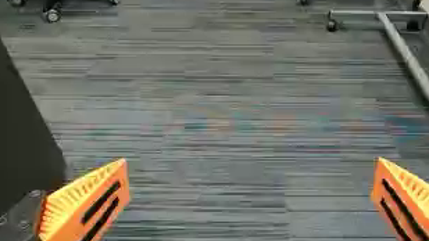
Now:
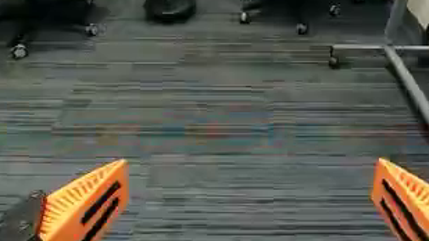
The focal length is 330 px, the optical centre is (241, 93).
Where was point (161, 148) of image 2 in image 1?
[181, 91]
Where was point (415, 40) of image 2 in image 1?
[404, 7]
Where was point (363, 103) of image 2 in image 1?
[355, 58]
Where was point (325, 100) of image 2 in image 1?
[322, 56]
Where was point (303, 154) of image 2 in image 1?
[302, 96]
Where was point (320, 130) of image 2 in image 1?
[317, 79]
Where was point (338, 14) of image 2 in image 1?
out of view
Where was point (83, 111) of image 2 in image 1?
[112, 63]
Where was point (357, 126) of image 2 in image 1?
[350, 76]
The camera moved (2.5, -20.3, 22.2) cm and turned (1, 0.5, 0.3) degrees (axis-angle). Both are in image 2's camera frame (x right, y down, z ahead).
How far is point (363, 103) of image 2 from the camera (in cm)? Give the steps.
Match in image 1: (355, 58)
Lens distortion: small
Without the rotation = (355, 58) rotated by (-1, -0.5, -0.3) degrees = (351, 63)
Parallax in y = 63 - 103 = -40 px
Pixels from centre = 63 - 93 = -30 px
Depth = (focal length * move down - pixels from centre * move ahead) / parallax = (330 * (-20.3) - (-30) * 22.2) / (-40) = (-6699 - (-666)) / (-40) = -6033 / (-40) = 150.8 cm
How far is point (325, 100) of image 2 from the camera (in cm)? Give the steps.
Match in image 1: (322, 56)
Lens distortion: small
Without the rotation = (322, 56) rotated by (-1, -0.5, -0.3) degrees = (319, 61)
Parallax in y = 61 - 100 = -39 px
Pixels from centre = 61 - 93 = -32 px
Depth = (focal length * move down - pixels from centre * move ahead) / parallax = (330 * (-20.3) - (-32) * 22.2) / (-39) = (-6699 - (-710.4)) / (-39) = -5988.6 / (-39) = 153.6 cm
